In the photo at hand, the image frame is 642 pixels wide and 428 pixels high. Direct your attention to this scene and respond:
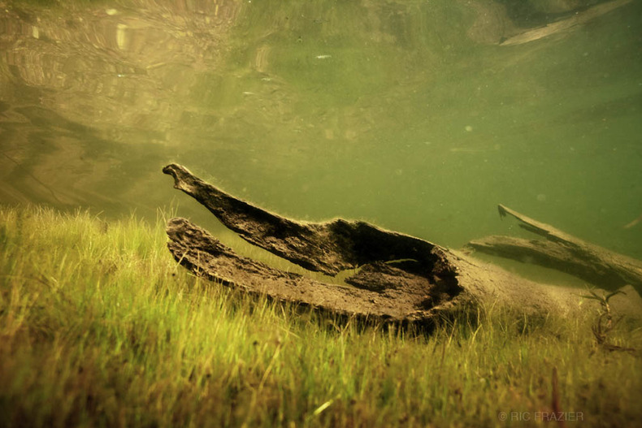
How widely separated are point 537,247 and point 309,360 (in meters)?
6.68

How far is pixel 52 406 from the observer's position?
3.47ft

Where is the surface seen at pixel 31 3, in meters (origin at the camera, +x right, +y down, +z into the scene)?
(-9.89, -7.18, 10.28)

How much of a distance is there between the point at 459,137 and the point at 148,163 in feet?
107

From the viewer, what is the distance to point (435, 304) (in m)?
3.26

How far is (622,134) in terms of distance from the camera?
118ft

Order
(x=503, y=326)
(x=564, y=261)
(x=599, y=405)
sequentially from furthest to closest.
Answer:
(x=564, y=261) → (x=503, y=326) → (x=599, y=405)

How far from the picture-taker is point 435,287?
3.40m

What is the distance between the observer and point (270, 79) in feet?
57.2

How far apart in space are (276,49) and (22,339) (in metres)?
15.6

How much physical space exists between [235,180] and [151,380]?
1863 inches

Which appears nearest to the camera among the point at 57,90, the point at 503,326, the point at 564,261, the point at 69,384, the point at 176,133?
the point at 69,384

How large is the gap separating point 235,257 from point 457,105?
25.8 m

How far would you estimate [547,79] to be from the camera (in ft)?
66.4

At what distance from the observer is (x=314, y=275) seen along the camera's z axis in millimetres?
5729

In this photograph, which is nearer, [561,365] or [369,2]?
[561,365]

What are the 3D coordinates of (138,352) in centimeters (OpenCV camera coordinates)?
(-98, 74, 162)

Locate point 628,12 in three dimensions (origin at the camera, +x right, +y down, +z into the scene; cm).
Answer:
(1396, -915, 1369)

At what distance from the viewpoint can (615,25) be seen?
573 inches

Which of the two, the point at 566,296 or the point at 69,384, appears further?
the point at 566,296

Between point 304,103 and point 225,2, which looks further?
point 304,103

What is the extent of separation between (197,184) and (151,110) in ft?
67.6

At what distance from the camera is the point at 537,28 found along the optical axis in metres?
14.2
